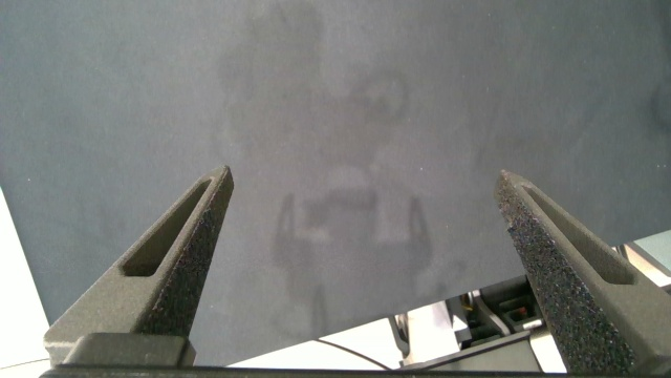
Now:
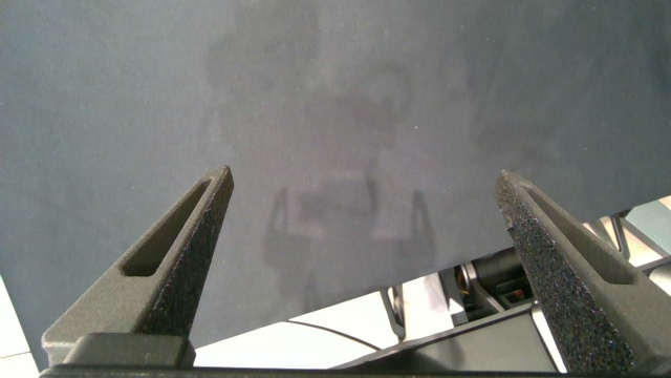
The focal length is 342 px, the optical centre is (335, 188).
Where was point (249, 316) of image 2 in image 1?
[264, 340]
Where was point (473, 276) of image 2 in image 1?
[477, 294]
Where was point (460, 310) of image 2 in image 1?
[464, 327]
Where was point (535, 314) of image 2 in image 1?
[533, 340]
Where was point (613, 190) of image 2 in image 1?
[605, 228]
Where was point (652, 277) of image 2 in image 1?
hidden
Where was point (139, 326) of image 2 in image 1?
on the gripper
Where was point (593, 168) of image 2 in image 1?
[586, 207]
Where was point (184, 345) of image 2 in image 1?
on the gripper
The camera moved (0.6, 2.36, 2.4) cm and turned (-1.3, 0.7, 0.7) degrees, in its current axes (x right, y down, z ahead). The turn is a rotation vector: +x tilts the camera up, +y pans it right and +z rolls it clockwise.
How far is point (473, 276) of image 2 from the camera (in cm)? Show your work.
Match in image 1: (477, 294)
Lens distortion: small
Without the rotation = (477, 294) rotated by (1.3, -0.7, -0.7) degrees = (472, 283)
Parallax in y = 283 - 276 = 7 px, too small to triangulate
Estimated depth: about 80.7 cm
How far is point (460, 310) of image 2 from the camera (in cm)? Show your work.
Match in image 1: (464, 327)
Lens distortion: small
Without the rotation = (464, 327) rotated by (1.3, -0.7, -0.7) degrees = (460, 316)
Parallax in y = 316 - 310 = 6 px, too small to triangulate
Estimated depth: about 81.3 cm
